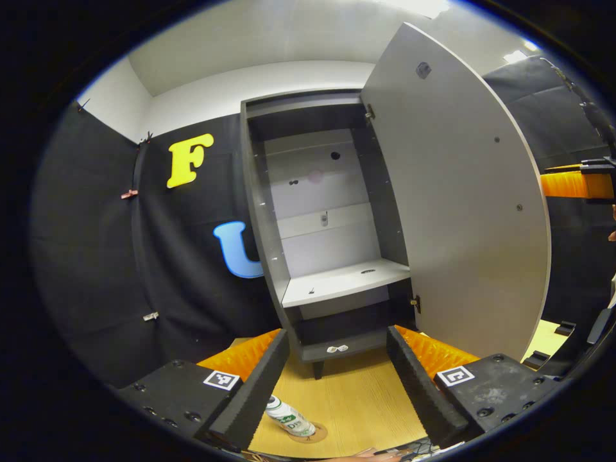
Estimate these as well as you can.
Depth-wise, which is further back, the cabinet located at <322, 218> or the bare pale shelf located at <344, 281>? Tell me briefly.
The cabinet.

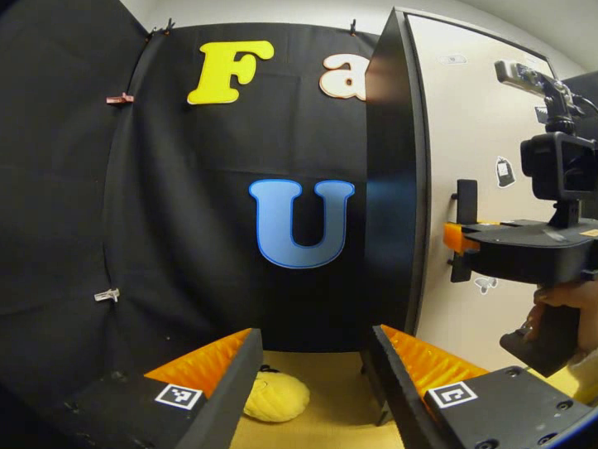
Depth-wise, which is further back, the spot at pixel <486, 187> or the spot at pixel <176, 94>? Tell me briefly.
The spot at pixel <176, 94>.

